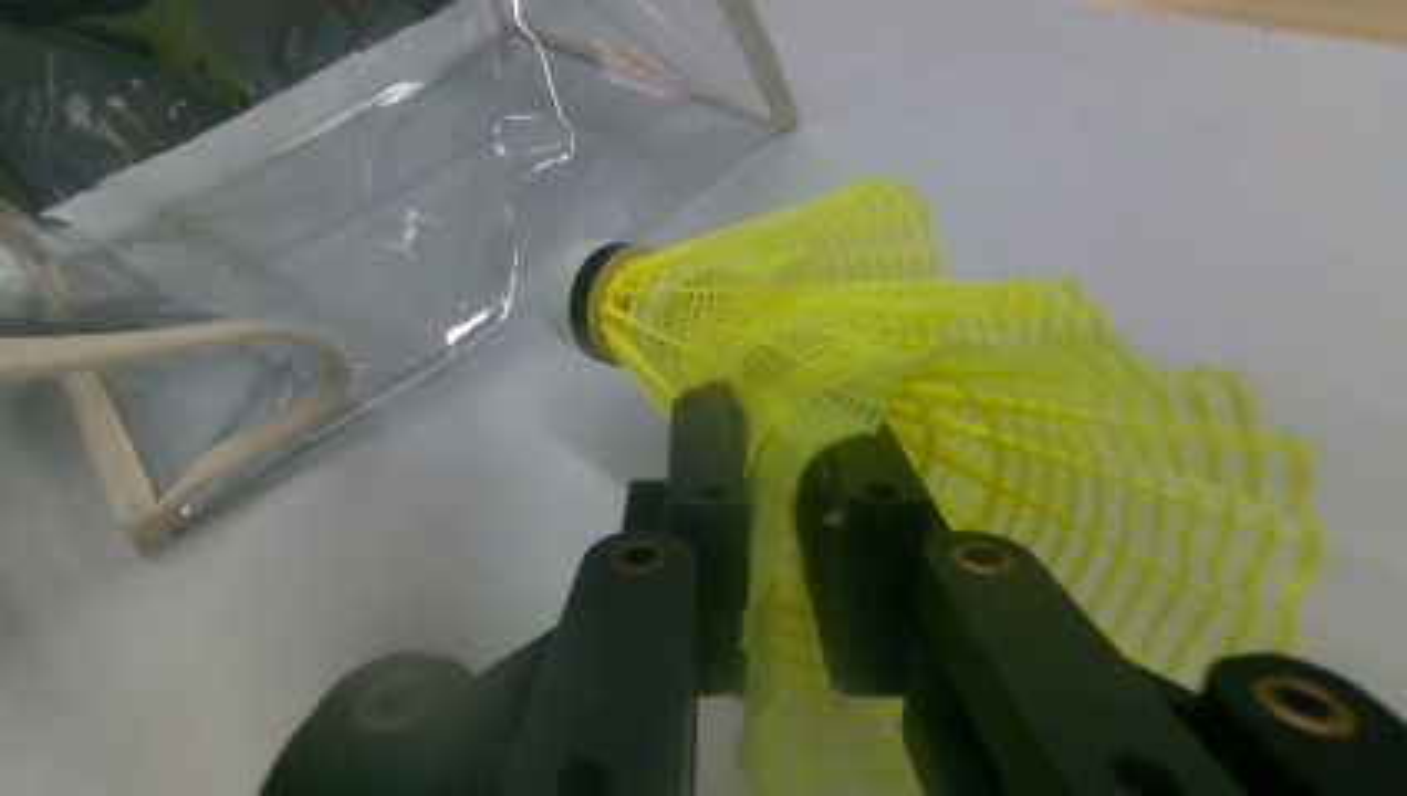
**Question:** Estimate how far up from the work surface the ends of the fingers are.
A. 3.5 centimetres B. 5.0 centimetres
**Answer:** B

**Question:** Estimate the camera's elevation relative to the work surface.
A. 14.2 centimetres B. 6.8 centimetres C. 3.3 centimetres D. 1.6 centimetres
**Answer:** A

